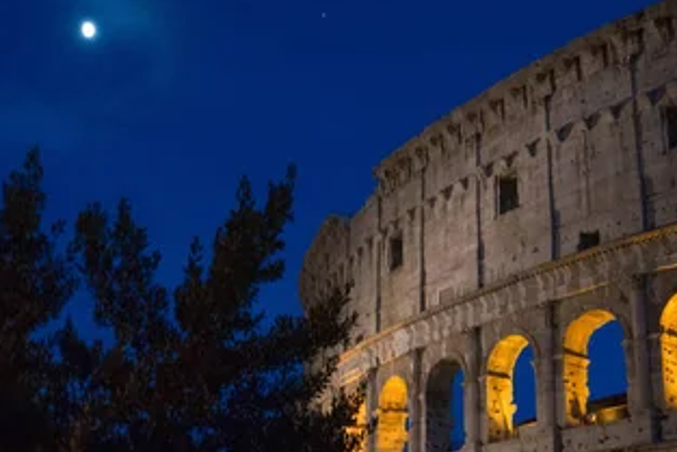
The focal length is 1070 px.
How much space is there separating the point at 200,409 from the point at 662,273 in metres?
11.0

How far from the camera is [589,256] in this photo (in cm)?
2061

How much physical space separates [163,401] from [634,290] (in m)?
11.0

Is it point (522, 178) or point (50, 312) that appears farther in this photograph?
point (522, 178)

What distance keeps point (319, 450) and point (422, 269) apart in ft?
43.5

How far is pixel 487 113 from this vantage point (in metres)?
24.2

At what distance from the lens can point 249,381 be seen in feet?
40.2

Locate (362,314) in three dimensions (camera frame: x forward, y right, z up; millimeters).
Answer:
(27002, 604, -2244)

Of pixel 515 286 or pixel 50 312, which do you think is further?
pixel 515 286

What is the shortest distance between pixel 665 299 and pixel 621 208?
2131 mm

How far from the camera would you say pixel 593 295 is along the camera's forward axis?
807 inches

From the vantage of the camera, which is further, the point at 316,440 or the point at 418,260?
the point at 418,260

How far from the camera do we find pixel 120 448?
416 inches

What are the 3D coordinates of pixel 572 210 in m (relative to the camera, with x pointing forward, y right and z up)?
(21.51, 4.71, 0.30)

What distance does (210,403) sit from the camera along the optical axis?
11.7 m

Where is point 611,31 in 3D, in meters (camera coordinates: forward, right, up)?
(21.59, 5.47, 3.89)

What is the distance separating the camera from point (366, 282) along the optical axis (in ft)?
90.3

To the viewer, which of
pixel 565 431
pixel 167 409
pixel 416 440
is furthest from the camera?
pixel 416 440

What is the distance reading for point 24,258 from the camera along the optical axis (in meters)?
13.2

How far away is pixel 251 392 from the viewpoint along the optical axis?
1220 centimetres

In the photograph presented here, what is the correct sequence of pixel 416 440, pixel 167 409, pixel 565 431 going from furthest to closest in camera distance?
pixel 416 440, pixel 565 431, pixel 167 409

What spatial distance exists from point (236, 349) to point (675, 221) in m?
10.4

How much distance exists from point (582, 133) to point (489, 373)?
5.33m
